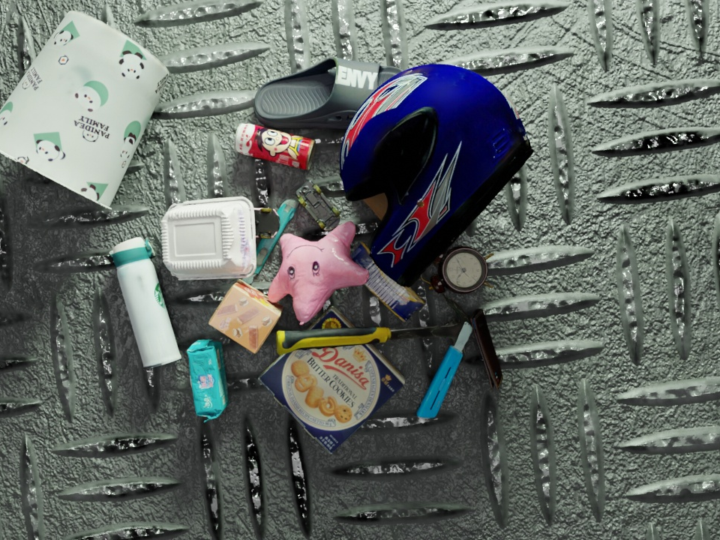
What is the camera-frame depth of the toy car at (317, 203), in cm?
118.5
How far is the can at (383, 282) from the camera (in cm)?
115.9
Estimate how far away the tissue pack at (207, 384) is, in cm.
117.7
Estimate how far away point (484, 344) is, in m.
1.127
